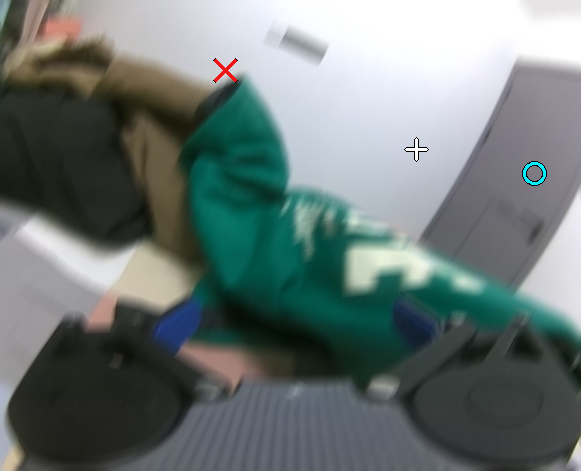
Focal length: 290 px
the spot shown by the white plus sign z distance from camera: 1.83 m
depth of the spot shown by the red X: 1.45 m
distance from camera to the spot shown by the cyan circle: 1.30 m
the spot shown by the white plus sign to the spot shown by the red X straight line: 1.31 m
